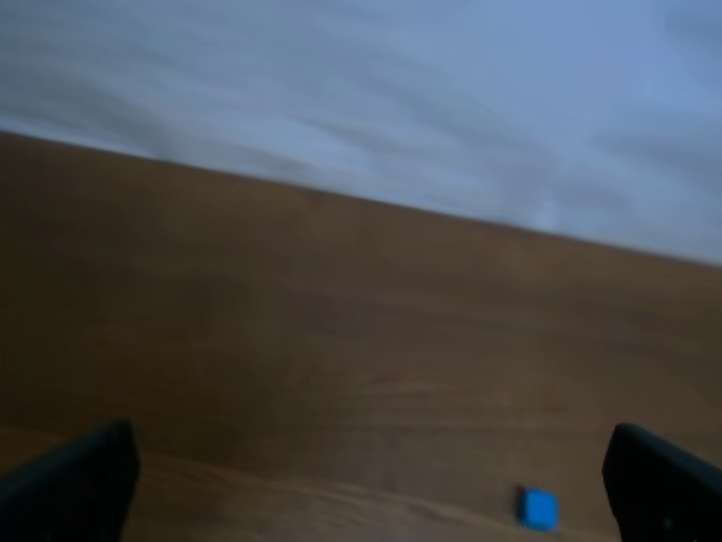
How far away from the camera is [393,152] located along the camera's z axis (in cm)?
62.9

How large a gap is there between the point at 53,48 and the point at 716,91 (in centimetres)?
72.9

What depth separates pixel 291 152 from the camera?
25.66 inches

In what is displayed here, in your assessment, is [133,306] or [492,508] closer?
[492,508]

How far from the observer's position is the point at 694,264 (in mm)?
678

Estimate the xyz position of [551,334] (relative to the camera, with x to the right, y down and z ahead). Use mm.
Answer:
(229, 77, 584)

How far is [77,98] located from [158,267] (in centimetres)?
25.0

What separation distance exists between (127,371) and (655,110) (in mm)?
625

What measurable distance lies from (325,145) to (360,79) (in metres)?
0.110

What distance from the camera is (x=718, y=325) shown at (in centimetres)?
62.0

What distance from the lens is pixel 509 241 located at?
2.181 ft

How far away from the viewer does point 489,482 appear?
47.5cm

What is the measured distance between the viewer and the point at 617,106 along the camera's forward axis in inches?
20.77

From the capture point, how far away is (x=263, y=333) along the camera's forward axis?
21.39 inches

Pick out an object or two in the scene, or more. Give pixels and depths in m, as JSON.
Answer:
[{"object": "blue cube", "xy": [537, 506], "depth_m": 0.444}]

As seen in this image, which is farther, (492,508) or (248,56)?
(248,56)

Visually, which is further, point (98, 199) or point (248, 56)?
point (98, 199)

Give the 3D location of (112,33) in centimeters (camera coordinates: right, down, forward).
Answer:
(-27.5, -26.2, 53.8)
